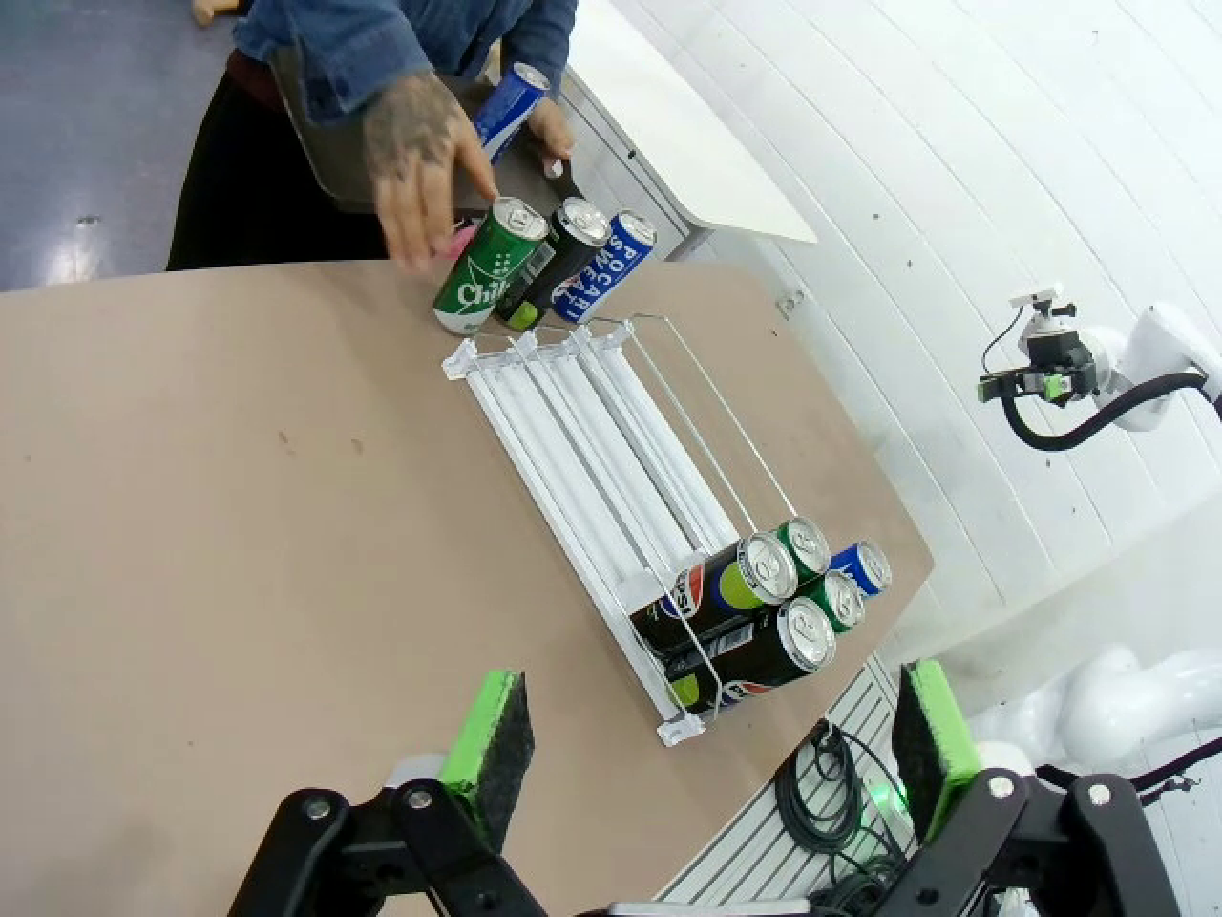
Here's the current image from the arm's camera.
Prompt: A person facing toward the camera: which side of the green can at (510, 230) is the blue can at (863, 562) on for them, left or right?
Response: left

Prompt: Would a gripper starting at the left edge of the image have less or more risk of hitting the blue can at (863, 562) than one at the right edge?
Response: less

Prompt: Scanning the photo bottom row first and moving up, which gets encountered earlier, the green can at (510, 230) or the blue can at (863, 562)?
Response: the blue can

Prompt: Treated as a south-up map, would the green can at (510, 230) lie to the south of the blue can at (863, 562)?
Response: yes

